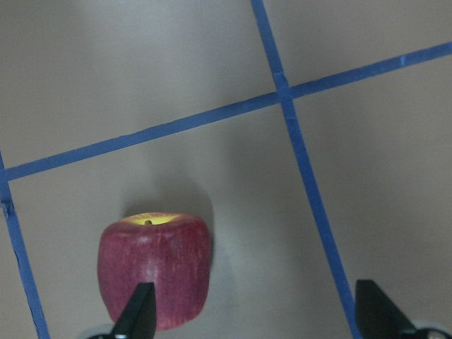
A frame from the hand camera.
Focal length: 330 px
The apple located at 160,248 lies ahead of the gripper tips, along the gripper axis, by 0.037 meters.
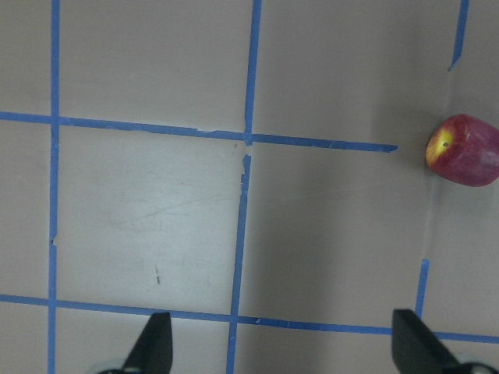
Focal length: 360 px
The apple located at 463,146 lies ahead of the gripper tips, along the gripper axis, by 0.246 meters.
